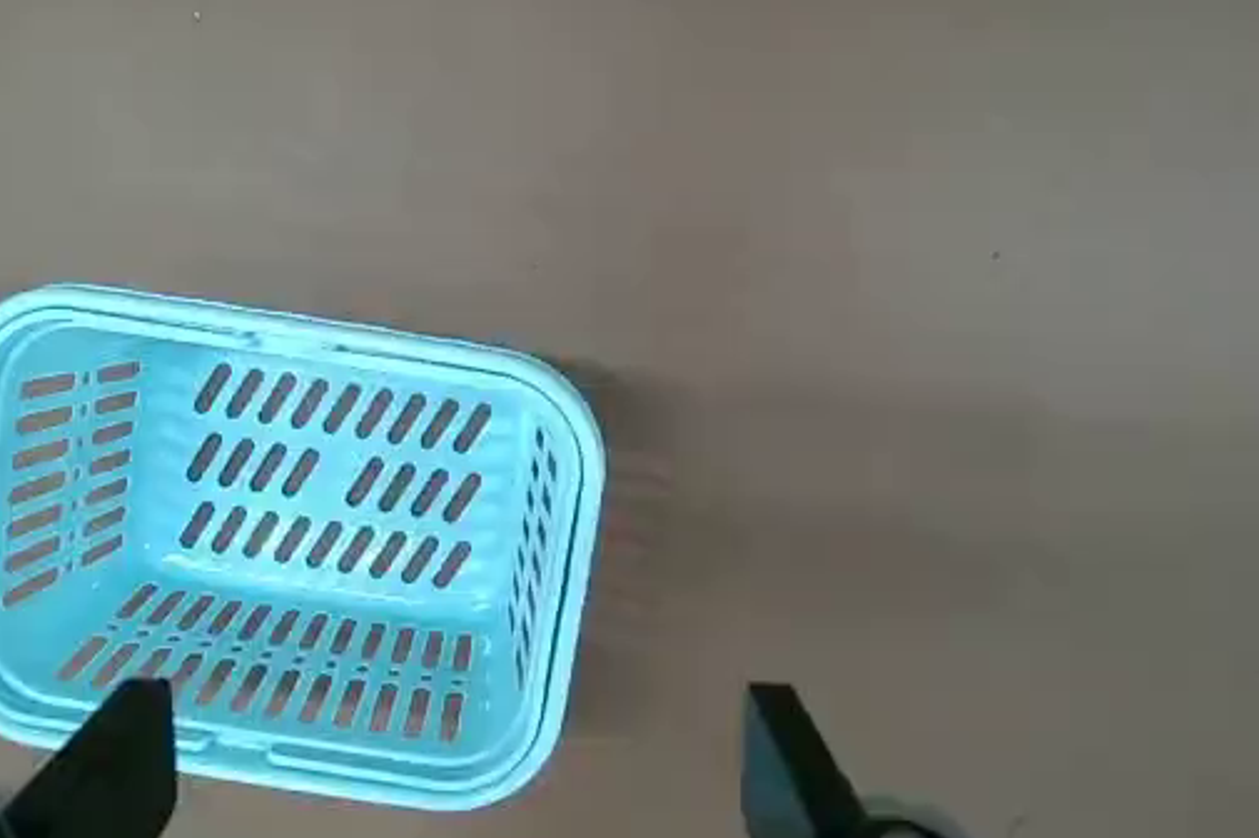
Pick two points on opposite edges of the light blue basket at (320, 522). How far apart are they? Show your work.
Physical size ≈ 23.6 cm
Edge pixels: (221, 777), (293, 317)
Size in the image = √((293 - 221)² + (777 - 317)²) = 466 px
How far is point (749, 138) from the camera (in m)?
0.615
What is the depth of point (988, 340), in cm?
62.7
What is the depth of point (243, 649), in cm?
57.9
